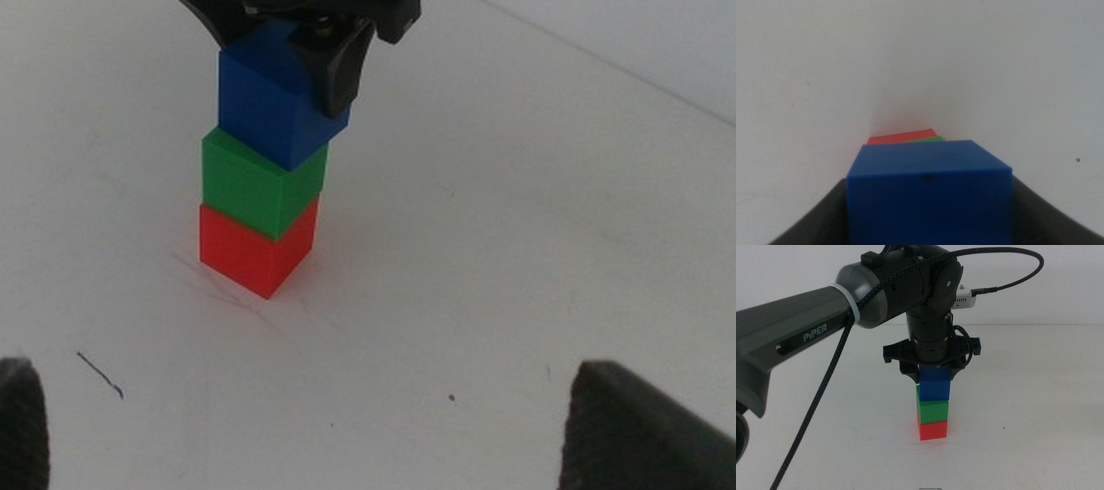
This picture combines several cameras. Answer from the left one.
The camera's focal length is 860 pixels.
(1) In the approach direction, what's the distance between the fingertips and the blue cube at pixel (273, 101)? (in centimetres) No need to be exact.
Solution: Something like 30 centimetres.
